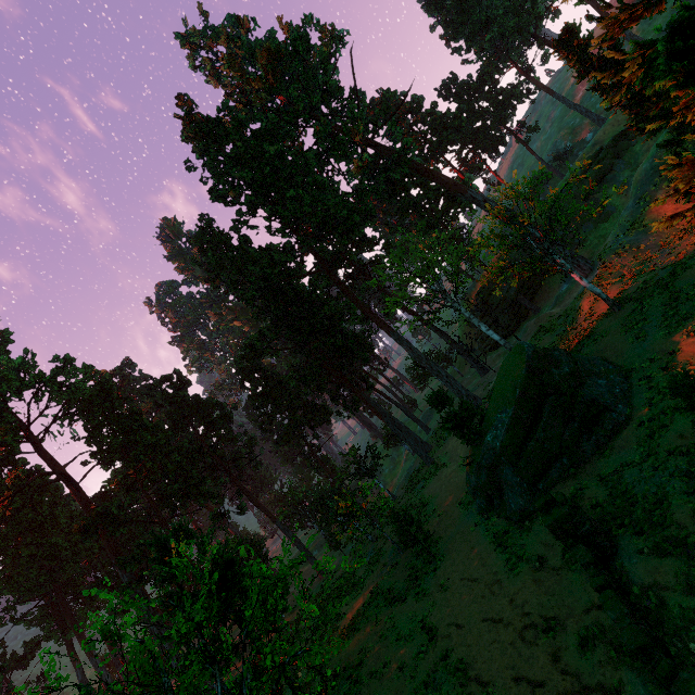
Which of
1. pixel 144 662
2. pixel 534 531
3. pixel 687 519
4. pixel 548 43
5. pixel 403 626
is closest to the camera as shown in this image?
pixel 144 662

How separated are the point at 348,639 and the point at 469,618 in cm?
912

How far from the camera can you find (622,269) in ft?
87.9

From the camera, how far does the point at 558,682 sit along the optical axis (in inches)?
385

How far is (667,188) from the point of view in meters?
27.3

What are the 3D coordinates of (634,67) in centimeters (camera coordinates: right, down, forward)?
(839, -817, 1015)

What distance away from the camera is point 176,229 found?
76.4m

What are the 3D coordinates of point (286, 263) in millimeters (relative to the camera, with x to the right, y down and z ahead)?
(-6787, -9309, 38438)

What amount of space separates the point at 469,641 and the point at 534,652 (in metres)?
3.25

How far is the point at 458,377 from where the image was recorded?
176 ft

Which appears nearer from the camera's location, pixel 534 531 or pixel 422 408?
pixel 534 531

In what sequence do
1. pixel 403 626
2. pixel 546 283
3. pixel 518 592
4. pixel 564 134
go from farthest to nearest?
pixel 564 134, pixel 546 283, pixel 403 626, pixel 518 592

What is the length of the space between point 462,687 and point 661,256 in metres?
28.3

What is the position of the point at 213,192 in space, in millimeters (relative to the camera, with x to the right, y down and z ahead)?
(-14231, -16421, 36875)

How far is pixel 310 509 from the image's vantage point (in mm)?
45938

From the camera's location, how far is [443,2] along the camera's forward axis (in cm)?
4753

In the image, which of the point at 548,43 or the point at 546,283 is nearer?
the point at 546,283

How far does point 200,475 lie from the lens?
1602 inches

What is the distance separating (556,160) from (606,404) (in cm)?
5623

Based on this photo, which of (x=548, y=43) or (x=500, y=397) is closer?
(x=500, y=397)

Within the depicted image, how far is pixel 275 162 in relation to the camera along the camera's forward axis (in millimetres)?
32938

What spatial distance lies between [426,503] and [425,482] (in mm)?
3373

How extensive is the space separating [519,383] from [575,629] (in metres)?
9.15
